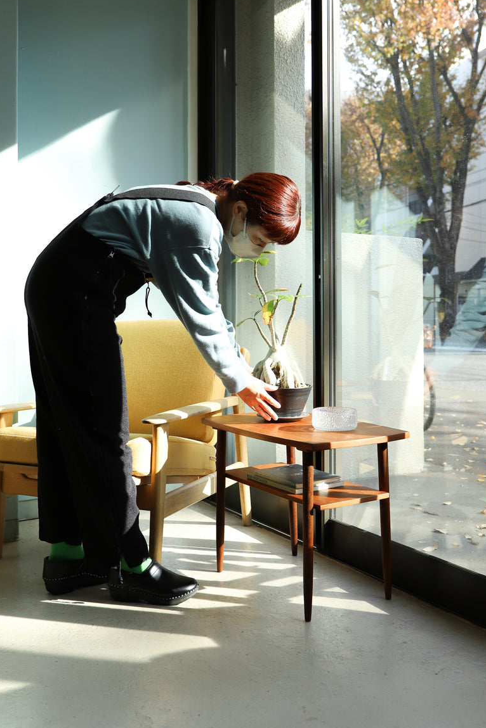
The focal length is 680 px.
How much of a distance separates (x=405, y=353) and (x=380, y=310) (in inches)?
7.1

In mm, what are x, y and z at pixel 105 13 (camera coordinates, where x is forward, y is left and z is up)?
(3120, 644, 1638)

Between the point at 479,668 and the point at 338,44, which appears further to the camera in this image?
the point at 338,44

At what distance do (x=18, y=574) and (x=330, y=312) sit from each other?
4.69ft

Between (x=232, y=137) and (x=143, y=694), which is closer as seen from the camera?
(x=143, y=694)

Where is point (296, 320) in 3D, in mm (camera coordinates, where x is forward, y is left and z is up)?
(2780, -219, 177)

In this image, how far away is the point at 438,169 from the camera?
204 centimetres

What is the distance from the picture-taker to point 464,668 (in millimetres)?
1669

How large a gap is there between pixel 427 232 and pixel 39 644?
1614 mm

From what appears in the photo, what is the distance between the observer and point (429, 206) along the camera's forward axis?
2080mm

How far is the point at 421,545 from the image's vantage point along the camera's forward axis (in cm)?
213

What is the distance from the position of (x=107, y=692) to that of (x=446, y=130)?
1.75 metres

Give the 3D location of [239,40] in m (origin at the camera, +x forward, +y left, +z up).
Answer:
(3.14, 0.02, 1.51)

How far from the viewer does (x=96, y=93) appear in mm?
3118

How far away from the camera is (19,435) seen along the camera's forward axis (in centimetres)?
233

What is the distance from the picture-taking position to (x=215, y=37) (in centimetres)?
332

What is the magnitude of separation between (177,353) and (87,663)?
132cm

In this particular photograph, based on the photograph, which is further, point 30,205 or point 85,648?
point 30,205

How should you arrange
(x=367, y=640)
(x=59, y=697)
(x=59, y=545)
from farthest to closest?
(x=59, y=545)
(x=367, y=640)
(x=59, y=697)

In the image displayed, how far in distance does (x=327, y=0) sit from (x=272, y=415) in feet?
5.17

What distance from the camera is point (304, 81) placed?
8.74 ft

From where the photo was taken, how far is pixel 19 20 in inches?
116

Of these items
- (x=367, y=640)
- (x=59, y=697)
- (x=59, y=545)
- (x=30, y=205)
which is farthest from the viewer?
(x=30, y=205)
